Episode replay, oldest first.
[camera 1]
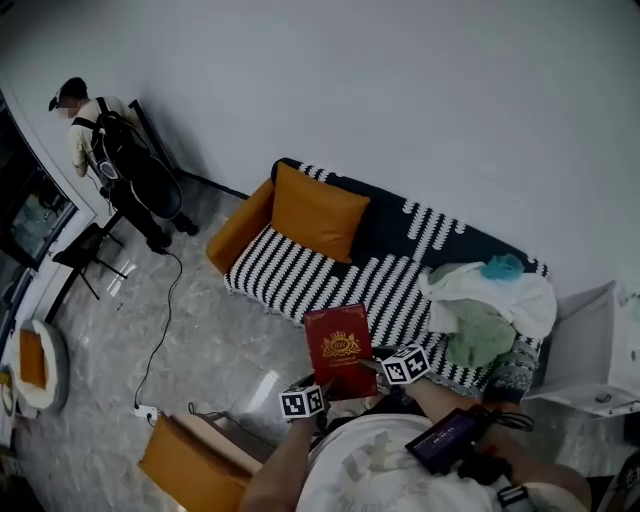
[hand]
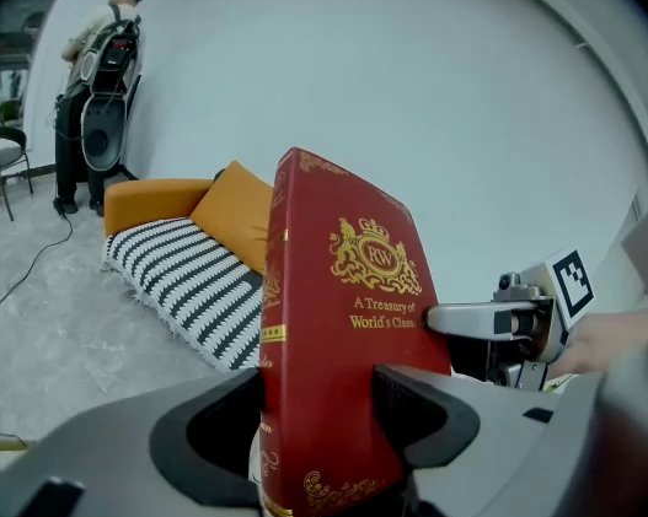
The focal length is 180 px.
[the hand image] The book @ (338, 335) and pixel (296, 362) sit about 3 centimetres from each other.
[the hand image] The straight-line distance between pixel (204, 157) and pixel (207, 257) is 72 centimetres.
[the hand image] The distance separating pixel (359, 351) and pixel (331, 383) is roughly 2 centimetres.
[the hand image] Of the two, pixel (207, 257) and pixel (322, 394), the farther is pixel (207, 257).
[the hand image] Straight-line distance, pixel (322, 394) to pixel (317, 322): 4 centimetres.
